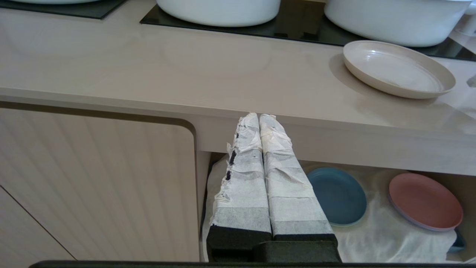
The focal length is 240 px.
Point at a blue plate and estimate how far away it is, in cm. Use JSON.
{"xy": [336, 195], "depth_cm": 77.3}
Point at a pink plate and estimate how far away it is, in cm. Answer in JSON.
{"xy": [426, 200], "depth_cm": 76.9}
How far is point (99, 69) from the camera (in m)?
0.386
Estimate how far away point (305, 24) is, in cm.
61.4
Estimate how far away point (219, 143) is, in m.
0.400
